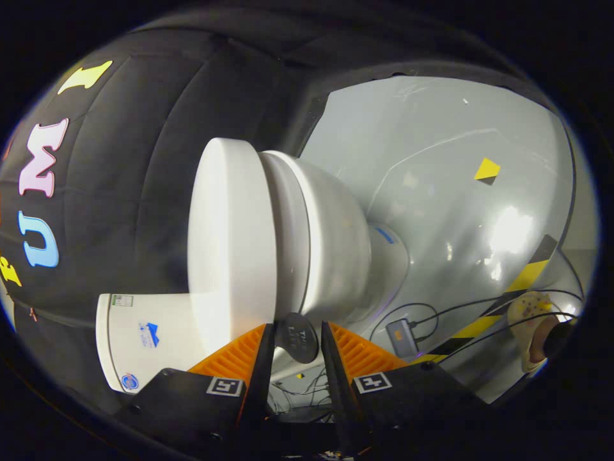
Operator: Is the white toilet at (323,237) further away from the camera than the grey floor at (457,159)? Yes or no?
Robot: No.
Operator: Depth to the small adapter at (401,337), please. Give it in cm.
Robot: 34.6
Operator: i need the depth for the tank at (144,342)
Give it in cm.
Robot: 28.1
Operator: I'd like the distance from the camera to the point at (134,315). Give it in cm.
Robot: 32.9
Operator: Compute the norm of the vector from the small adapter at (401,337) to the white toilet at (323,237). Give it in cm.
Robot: 36.3
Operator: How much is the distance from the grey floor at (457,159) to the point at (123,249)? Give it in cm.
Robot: 111.3
